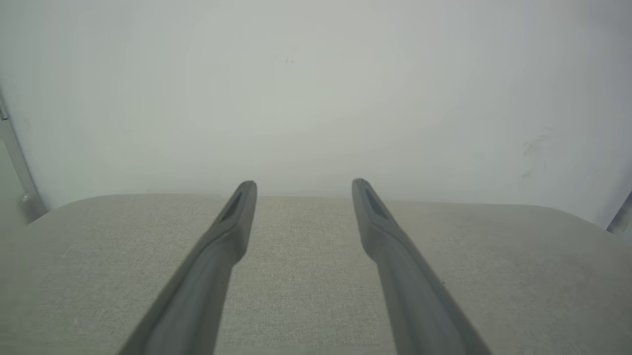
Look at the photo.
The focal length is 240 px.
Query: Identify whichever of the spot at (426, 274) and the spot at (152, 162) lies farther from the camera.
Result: The spot at (152, 162).
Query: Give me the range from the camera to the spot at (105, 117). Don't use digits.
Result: Fifty-five centimetres.
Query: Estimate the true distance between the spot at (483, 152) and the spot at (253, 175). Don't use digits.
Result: Sixty-four centimetres.
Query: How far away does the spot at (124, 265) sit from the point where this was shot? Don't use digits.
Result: Twenty-eight centimetres.
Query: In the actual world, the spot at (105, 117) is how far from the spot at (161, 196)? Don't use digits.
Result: Twenty-nine centimetres.
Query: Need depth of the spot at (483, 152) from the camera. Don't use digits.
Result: Sixty-eight centimetres.
